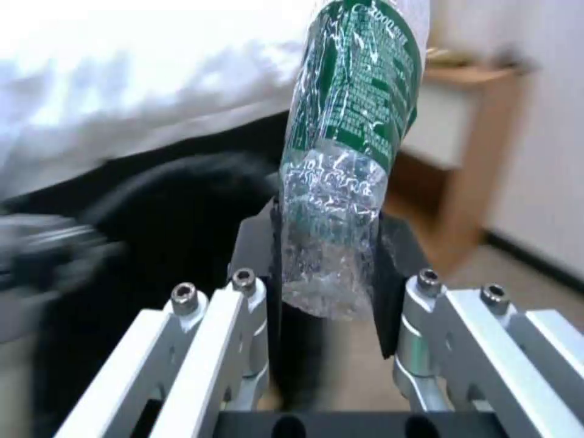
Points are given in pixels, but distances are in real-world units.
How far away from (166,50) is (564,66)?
1.006m

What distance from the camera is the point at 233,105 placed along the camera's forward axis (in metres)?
0.754

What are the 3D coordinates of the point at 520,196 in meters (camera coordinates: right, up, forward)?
(0.712, 0.057, 0.916)

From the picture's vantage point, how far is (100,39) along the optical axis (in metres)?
0.544

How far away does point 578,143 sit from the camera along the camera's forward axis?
2.596ft

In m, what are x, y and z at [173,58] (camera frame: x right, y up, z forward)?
(-0.256, 0.260, 0.629)

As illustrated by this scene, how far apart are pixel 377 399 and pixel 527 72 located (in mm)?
781

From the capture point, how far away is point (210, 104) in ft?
2.340

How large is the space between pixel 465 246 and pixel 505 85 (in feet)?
1.241

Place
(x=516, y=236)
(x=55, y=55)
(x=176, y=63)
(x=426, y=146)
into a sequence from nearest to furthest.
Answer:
(x=55, y=55)
(x=176, y=63)
(x=426, y=146)
(x=516, y=236)

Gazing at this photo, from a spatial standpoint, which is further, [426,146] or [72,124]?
[426,146]

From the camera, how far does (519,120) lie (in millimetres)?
881

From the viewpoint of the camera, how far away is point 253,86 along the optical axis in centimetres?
76.2

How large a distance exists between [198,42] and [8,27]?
312mm

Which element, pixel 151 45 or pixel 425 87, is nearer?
pixel 151 45

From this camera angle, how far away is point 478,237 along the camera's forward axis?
101.2cm

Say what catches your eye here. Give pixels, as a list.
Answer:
- green label (372, 100)

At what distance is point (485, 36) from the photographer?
2.984 ft
